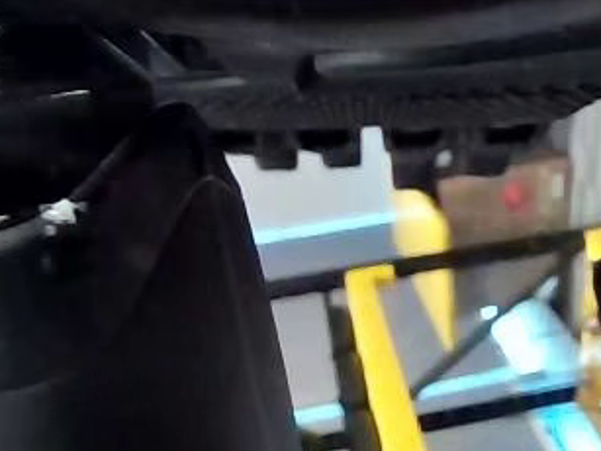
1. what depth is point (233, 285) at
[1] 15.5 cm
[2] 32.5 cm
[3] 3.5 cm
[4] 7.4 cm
4
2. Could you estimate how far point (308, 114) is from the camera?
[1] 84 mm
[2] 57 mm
1
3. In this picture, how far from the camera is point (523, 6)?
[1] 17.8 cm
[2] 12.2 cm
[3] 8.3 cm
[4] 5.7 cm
4
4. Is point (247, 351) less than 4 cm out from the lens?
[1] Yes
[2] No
2
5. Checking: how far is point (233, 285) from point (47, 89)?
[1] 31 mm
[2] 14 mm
1
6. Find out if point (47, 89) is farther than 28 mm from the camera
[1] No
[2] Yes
2
